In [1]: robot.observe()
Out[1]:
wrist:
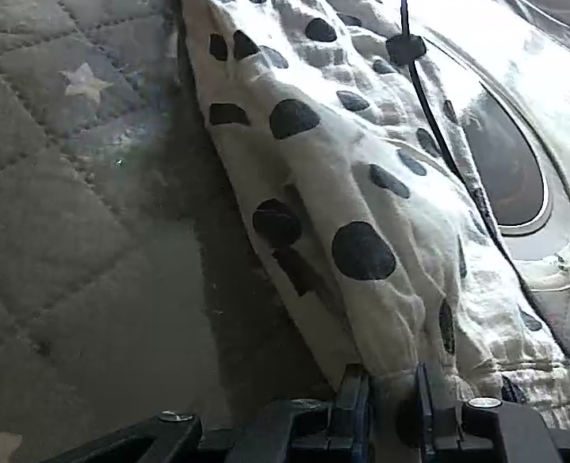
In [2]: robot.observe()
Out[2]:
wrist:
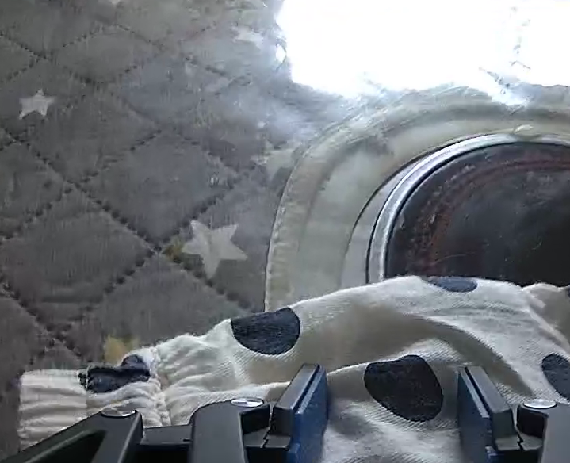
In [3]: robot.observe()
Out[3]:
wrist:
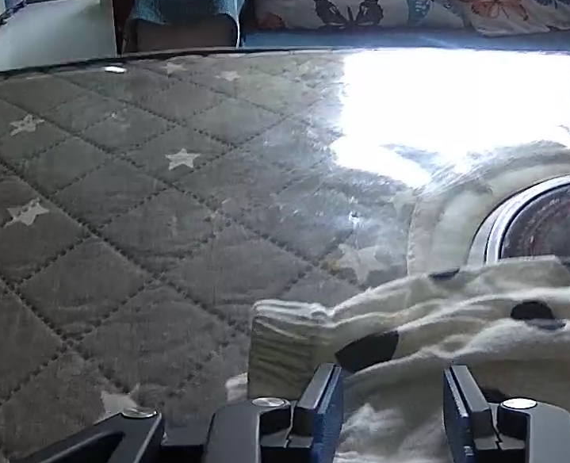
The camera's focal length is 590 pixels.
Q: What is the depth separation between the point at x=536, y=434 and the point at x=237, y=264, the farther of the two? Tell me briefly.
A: 7.4 in farther.
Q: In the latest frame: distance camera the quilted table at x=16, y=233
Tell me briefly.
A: The camera is 11.6 in from the quilted table at x=16, y=233.
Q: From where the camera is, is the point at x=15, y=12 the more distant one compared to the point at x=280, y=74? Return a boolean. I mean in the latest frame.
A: True
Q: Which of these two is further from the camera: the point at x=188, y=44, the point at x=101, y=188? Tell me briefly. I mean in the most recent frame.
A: The point at x=188, y=44, it's more distant.
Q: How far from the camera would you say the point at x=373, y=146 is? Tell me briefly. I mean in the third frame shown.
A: Roughly 14.1 in from the viewpoint.
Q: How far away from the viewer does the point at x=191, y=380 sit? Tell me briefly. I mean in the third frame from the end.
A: Estimated at 6.7 in.
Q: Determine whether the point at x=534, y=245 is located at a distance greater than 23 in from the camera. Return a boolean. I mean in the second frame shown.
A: False
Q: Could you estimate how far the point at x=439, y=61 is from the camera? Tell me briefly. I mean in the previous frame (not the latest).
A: I'd estimate 13.6 in.
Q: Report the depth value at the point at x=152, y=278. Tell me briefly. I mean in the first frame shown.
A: Estimated at 7.4 in.
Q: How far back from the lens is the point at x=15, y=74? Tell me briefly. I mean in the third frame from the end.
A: Around 8.4 in.
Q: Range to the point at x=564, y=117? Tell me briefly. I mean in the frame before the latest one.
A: 12.5 in.
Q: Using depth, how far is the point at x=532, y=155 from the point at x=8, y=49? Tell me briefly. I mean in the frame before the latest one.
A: Approximately 12.1 in.
